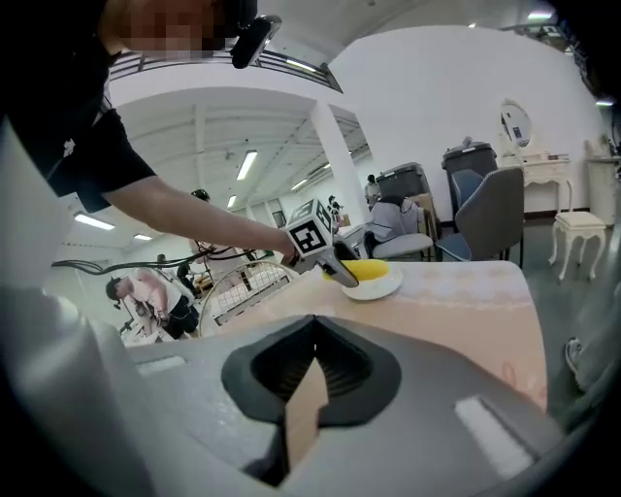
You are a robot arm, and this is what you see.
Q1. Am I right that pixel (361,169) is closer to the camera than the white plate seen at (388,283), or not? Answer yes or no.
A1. No.

